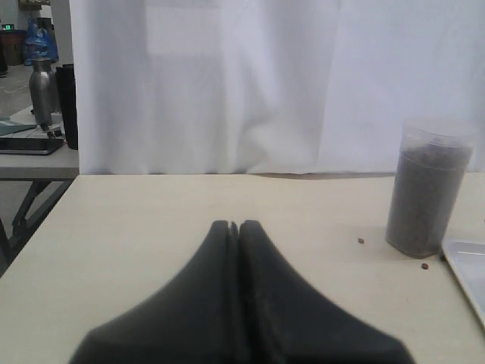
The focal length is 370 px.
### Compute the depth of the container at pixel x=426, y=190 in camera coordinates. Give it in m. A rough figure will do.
0.47

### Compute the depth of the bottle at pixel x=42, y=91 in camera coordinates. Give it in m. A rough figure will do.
1.04

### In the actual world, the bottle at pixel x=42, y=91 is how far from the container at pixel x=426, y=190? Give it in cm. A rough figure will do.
99

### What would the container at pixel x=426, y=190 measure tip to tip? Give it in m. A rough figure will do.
0.19

